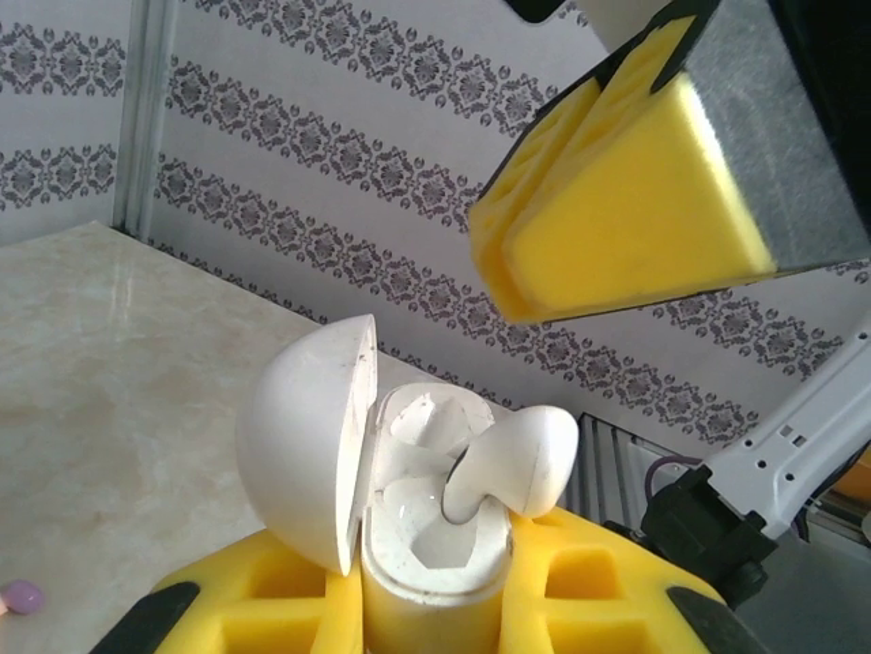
> What does the white earbud near (x=519, y=462) measure across?
1.7 cm
> I'd like the distance from the camera to the white earbud near (x=519, y=462).
7.2 cm
